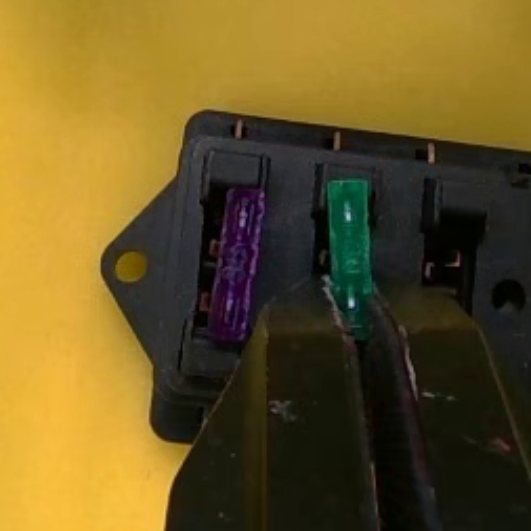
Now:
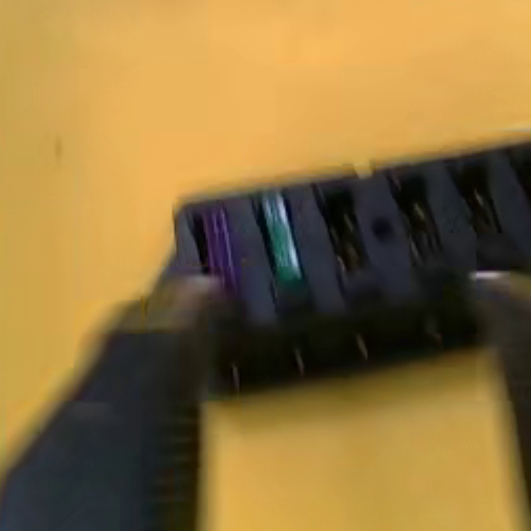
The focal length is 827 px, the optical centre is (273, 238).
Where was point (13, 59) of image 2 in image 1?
out of view
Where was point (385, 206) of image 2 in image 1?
[526, 261]
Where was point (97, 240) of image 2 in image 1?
[58, 117]
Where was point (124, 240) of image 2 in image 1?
[99, 130]
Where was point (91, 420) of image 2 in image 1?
on the gripper
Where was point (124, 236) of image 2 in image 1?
[101, 123]
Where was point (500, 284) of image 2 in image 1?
on the gripper
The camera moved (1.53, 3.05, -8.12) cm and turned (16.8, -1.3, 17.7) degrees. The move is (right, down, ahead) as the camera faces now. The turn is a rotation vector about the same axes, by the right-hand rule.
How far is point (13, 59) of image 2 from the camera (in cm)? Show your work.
Match in image 1: out of view, so can't triangulate
Depth ~ 24.3 cm
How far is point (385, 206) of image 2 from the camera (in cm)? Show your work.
Match in image 1: (526, 261)
Lens distortion: small
Corrected for the turn = (526, 261) rotated by (-16.8, 1.3, -17.7) degrees = (590, 423)
Parallax in y = 423 - 206 = 217 px
Pixels from centre = 423 - 238 = 185 px
Depth = (focal length * move down - pixels from centre * move ahead) / parallax = (827 * 3.05 - 185 * (-8.12)) / 217 = (2522.35 - (-1502.2)) / 217 = 4024.55 / 217 = 18.5 cm
